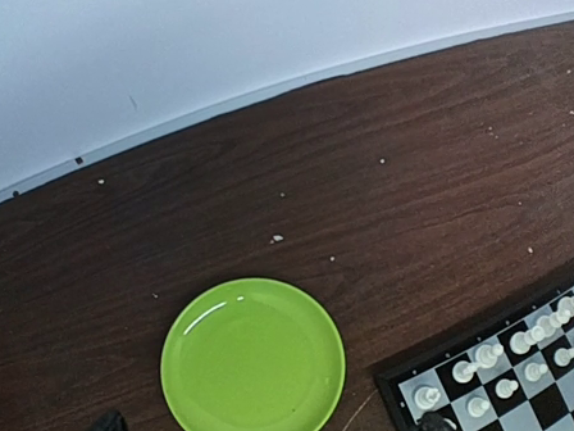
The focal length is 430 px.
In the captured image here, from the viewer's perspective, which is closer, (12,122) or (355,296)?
(355,296)

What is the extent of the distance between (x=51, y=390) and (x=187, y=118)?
33.5cm

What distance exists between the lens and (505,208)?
0.41 m

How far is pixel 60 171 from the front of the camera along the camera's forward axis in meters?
0.48

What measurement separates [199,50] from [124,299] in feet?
0.90

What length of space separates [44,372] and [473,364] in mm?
389

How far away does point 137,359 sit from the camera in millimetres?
357

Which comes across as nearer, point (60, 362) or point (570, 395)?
point (570, 395)

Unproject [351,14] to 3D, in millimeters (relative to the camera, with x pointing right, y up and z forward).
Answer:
(78, 237, 470)

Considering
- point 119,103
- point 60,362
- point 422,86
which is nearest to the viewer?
point 60,362

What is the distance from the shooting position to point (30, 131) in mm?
437

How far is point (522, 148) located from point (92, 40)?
481mm

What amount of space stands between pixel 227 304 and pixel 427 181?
0.23 m

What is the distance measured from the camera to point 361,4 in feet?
1.52

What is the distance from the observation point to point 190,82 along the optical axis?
1.556 ft

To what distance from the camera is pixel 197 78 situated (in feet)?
1.56

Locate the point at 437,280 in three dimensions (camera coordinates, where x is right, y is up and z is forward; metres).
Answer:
(0.138, -0.059, 0.376)

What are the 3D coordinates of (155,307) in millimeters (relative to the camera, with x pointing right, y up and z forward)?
(-121, -85, 381)

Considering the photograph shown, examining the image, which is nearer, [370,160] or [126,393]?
[126,393]

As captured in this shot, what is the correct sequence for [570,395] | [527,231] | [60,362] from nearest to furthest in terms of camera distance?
[570,395]
[60,362]
[527,231]

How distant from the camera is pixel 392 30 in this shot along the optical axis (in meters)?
0.51

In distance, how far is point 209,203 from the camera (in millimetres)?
433

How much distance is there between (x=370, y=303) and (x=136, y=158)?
302mm
